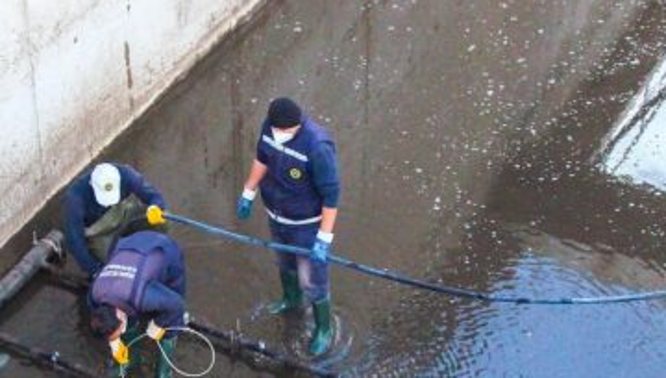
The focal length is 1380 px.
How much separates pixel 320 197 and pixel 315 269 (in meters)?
0.43

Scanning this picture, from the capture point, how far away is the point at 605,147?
9286mm

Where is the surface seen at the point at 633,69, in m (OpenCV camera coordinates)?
(2.10, -0.83, 9.99)

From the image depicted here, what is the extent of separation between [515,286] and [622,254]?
75 cm

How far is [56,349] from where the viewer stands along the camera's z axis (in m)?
7.48

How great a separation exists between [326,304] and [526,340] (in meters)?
1.14

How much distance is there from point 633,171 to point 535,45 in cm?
148

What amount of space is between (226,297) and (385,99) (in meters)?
2.34

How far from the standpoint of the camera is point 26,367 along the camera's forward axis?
24.1ft

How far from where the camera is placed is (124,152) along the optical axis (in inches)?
353

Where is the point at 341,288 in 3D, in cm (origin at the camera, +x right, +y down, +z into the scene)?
(5, 57, 800)

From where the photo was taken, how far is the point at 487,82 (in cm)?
976

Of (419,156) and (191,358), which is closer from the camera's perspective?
(191,358)

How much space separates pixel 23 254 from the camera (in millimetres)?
8094

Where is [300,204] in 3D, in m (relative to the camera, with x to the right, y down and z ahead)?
(-0.17, 0.08, 7.15)

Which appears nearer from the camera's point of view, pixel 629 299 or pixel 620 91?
pixel 629 299

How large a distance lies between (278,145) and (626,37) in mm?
4213

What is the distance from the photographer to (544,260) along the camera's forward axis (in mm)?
8344

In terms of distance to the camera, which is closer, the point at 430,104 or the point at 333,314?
the point at 333,314

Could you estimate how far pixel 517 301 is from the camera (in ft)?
25.3

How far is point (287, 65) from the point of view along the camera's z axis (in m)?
9.85
